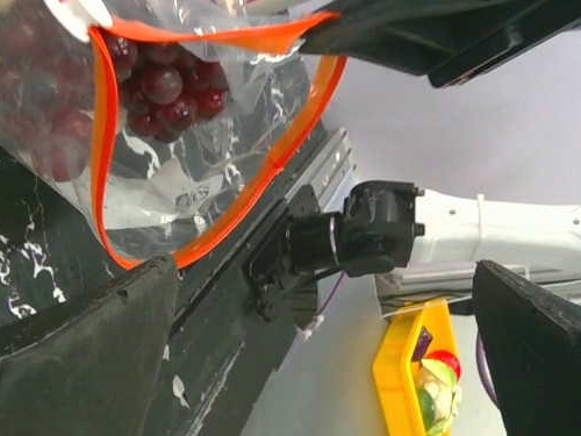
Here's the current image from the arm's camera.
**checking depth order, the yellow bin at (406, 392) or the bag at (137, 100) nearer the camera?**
the bag

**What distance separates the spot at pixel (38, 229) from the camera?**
0.295 metres

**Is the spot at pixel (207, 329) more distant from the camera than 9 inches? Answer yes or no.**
yes

